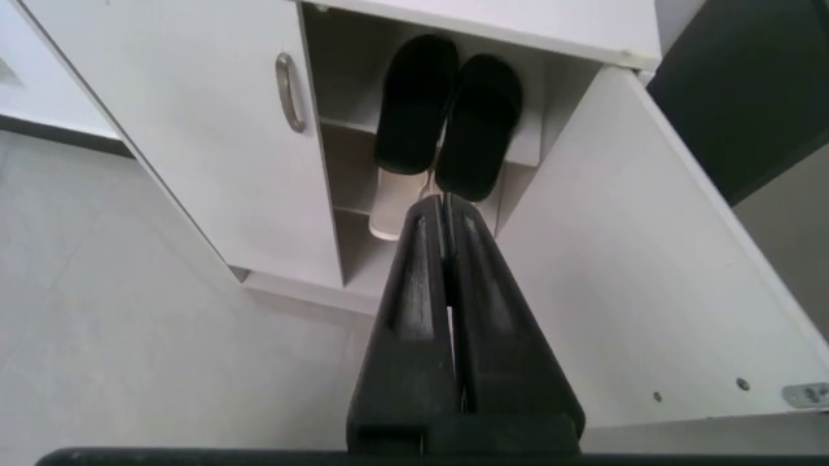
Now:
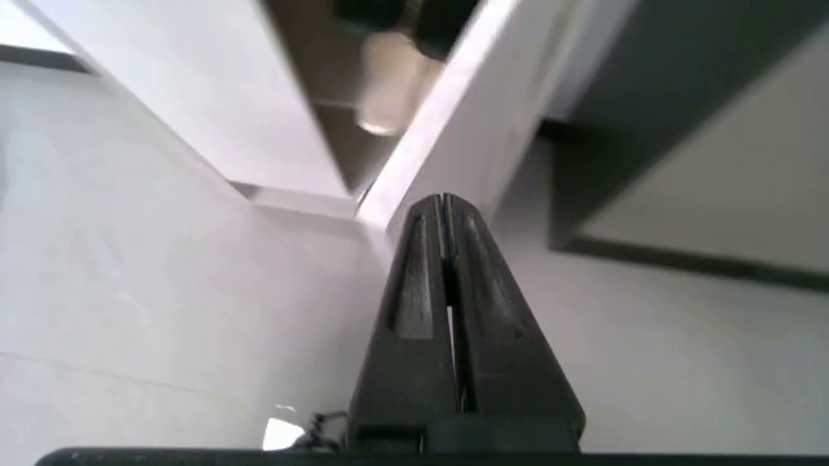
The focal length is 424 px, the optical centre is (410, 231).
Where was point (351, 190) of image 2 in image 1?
[347, 284]
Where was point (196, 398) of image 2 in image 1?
out of view
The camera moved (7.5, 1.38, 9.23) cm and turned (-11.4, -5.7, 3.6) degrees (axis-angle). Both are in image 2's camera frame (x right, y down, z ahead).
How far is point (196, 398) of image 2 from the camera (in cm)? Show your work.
In image 1: out of view, so can't triangulate
Depth ≈ 95.3 cm
